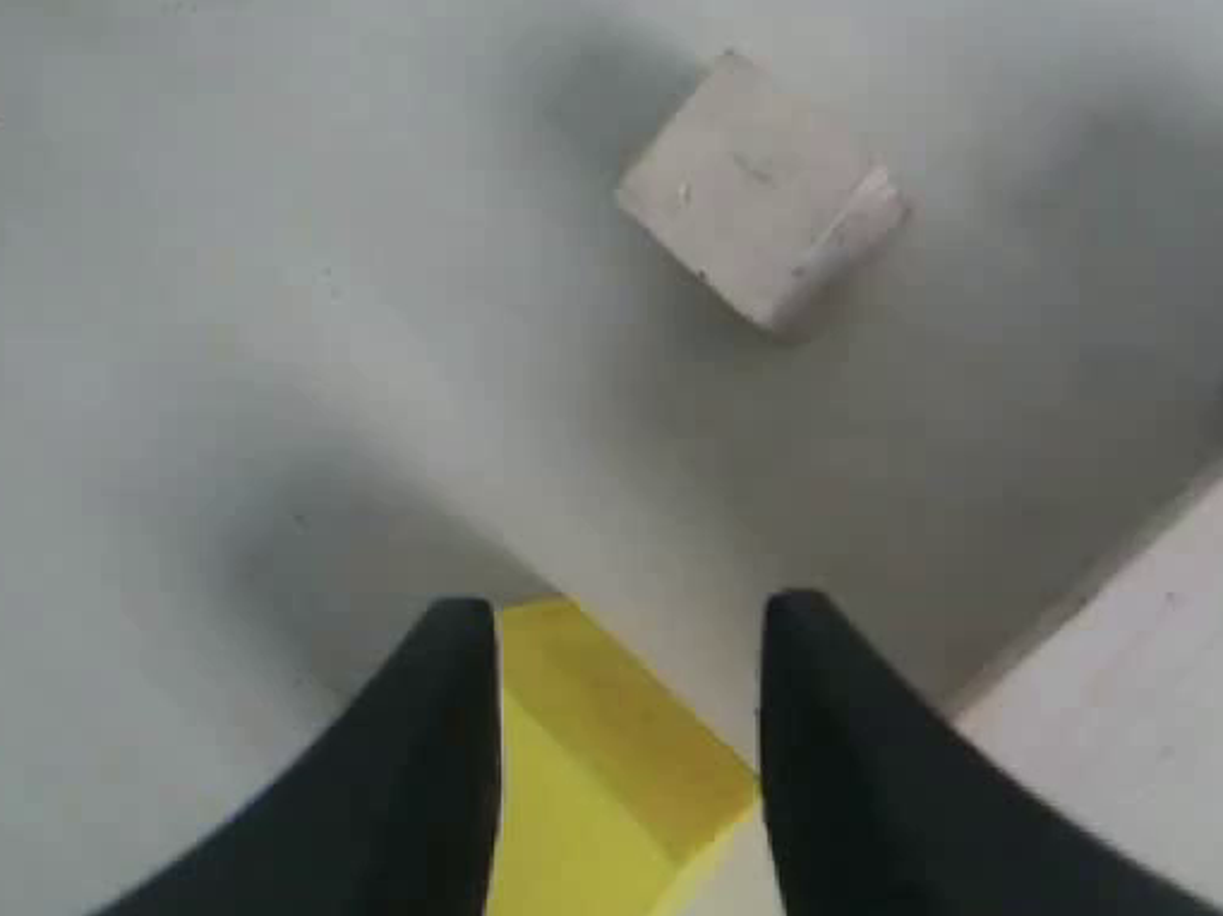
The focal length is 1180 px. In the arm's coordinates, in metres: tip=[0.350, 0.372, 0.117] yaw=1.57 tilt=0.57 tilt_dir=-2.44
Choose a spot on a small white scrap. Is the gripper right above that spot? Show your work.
Small white scrap: at (754, 185)
Where the gripper would land: (863, 558)
Error right in the image ≈ -0.016 m
Error up in the image ≈ 0.074 m
Image right, in the arm's axes = (cos(yaw), sin(yaw)) = (cos(1.57), sin(1.57)) = (0.001, 1.000)
Image up, in the arm's axes = (-sin(yaw), cos(yaw)) = (-1.000, 0.001)
Move = error right * image right + error up * image up = -0.016 * (0.001, 1.000) + 0.074 * (-1.000, 0.001) = (-0.074, -0.016) m
Goal = tip + move = (0.350, 0.372) + (-0.074, -0.016) = (0.276, 0.356) m
Distance to move = sqrt((-0.074)^2 + (-0.016)^2) = 0.076 m
Lined up (within 0.02 m)? 0.076 >= 0.02, so no
